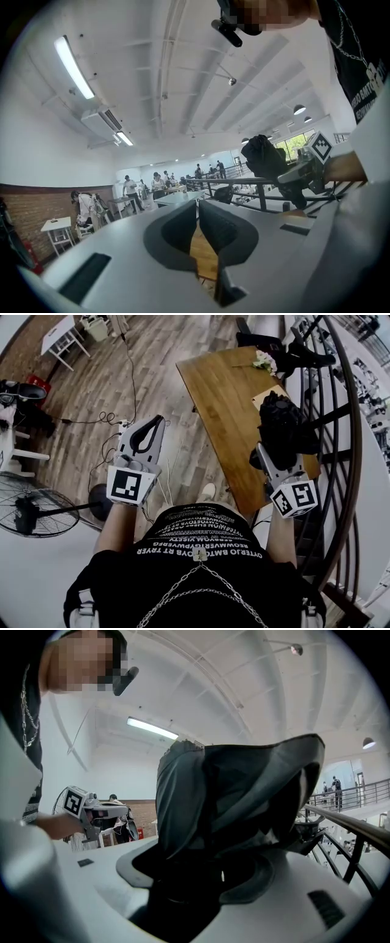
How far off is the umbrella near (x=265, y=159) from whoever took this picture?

Depth: 0.21 metres.

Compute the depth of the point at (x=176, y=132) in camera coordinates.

About 4.52 metres from the camera.

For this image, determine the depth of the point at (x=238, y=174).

It's roughly 5.07 metres from the lens.

